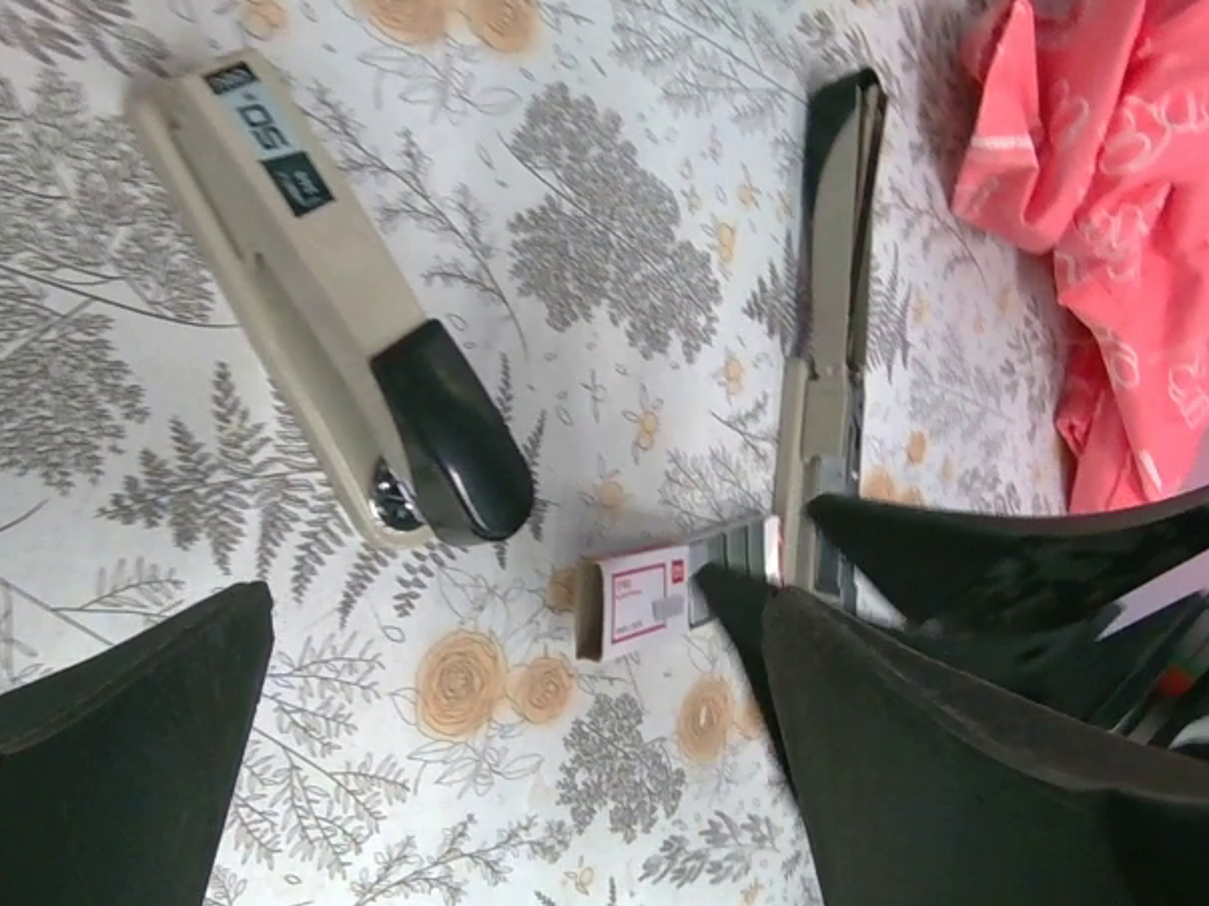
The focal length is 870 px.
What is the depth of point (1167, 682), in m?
0.177
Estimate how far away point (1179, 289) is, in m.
0.562
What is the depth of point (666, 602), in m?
0.356
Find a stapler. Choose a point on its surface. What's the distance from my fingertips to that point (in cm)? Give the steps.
Where the fingertips would meet: pixel (518, 599), depth ≈ 14.9 cm
Stapler: pixel (365, 361), depth ≈ 22.3 cm
Ahead = object depth - fingertip depth = 22.3 - 14.9 = 7.4 cm
Right of the fingertips ≈ -4.1 cm
Down from the fingertips ≈ -5.2 cm
Total distance = sqrt(ahead^2 + right^2 + down^2) = sqrt(7.4^2 + (-4.1)^2 + (-5.2)^2) = 9.9 cm
